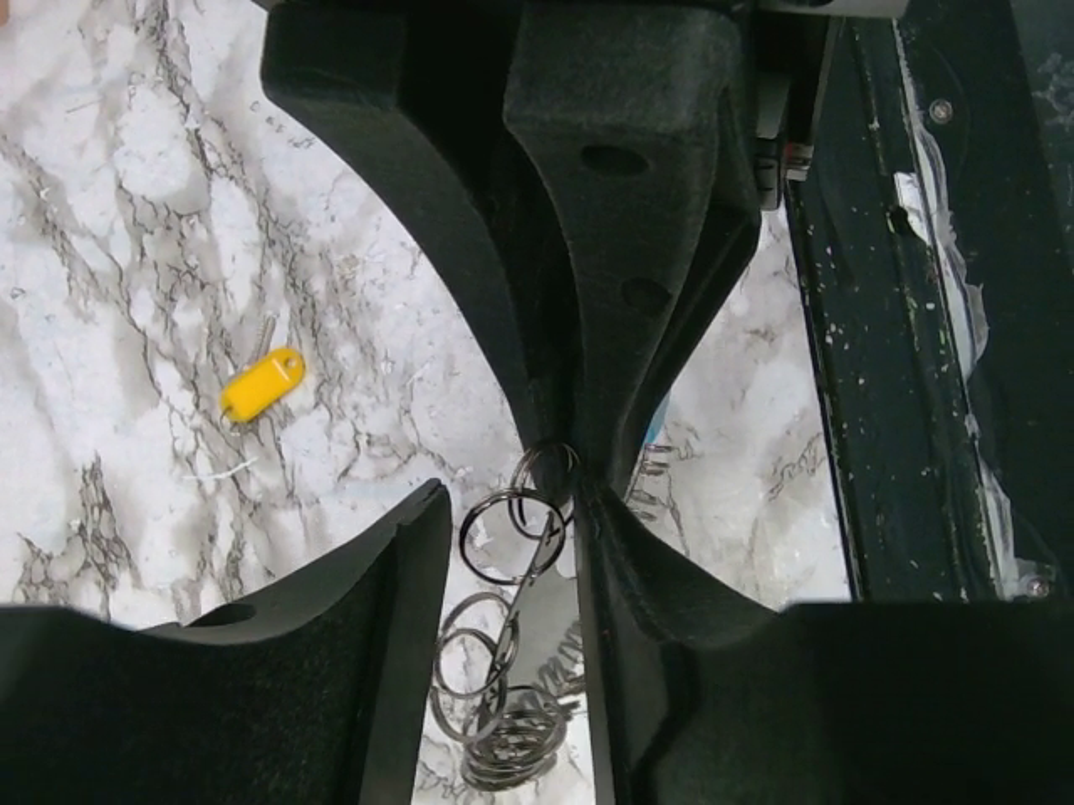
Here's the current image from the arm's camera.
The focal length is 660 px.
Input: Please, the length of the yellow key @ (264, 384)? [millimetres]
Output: 51
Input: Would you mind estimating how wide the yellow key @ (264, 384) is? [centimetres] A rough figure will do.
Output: 2
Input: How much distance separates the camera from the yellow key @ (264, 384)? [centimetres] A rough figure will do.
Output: 34
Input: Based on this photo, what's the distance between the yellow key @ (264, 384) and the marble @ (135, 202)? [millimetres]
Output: 130
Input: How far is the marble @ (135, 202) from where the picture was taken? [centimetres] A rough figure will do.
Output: 36
